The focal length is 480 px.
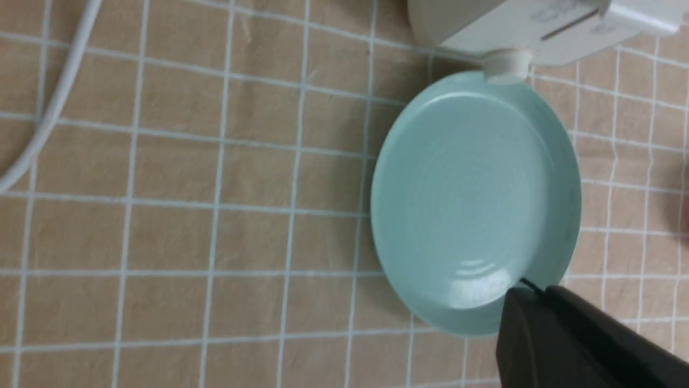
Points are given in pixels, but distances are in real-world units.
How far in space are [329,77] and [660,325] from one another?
43.2cm

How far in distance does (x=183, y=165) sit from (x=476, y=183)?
0.712 feet

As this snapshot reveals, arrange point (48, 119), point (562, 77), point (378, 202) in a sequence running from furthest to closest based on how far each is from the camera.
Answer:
point (562, 77) > point (378, 202) > point (48, 119)

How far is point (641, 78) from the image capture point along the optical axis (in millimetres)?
484

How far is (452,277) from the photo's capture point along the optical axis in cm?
37.1

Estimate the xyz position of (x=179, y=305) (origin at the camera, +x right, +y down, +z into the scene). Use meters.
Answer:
(-0.100, 0.062, 0.289)

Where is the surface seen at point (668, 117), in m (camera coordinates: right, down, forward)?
(0.332, -0.086, 0.505)

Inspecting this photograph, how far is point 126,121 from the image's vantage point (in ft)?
0.90

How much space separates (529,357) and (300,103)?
0.25 m

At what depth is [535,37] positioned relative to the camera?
29.7 centimetres

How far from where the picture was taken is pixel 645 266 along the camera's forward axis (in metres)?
0.49

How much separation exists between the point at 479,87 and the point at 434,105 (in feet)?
0.12

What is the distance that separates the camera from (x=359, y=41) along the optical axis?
1.103 feet

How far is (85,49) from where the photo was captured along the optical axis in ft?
0.87

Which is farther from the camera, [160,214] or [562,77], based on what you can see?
[562,77]

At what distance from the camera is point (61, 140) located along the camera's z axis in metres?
0.26

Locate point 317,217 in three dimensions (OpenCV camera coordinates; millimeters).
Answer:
(-20, 12, 324)

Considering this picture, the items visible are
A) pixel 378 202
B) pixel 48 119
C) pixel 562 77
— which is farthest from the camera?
pixel 562 77

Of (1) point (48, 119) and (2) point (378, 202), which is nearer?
(1) point (48, 119)

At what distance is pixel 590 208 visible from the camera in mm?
450

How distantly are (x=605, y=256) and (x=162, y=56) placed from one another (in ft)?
1.37

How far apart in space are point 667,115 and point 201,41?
18.50 inches

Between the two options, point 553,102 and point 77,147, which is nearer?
point 77,147
